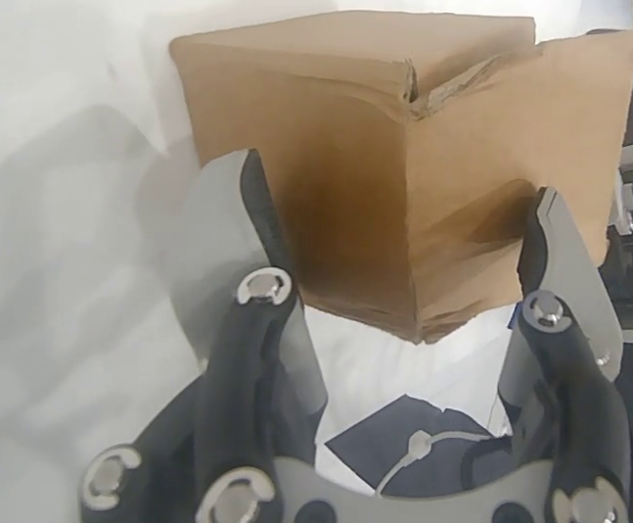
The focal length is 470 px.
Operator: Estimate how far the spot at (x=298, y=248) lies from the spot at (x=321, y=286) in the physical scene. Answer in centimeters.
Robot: 1.2 cm.
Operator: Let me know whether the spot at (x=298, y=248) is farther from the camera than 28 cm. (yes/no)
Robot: No.
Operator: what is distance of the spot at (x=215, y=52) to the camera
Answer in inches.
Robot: 4.8 in.
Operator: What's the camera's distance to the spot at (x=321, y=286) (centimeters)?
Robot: 13.5 cm.
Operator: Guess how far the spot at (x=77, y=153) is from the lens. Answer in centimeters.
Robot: 12.8 cm.
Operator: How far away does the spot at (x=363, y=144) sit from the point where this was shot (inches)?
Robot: 4.0 in.
